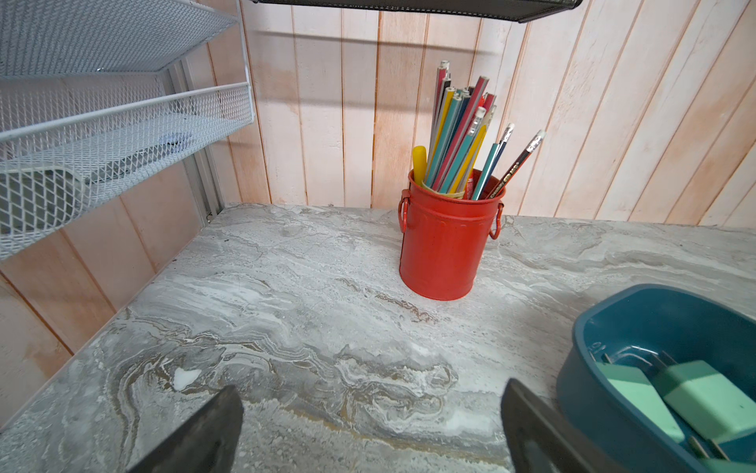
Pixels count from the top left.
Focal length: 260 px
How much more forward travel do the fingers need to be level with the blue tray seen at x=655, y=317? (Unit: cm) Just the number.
10.5
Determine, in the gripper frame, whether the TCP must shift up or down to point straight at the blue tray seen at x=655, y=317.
down
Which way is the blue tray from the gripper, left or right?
right
